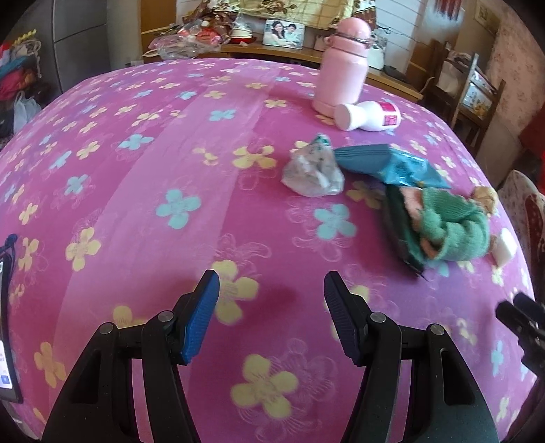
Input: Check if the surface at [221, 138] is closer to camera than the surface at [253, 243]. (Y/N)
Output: N.
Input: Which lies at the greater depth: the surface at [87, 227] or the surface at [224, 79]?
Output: The surface at [224, 79].
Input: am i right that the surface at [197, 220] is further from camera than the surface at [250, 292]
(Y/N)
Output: Y.
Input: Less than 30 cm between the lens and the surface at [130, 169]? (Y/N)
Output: Y.
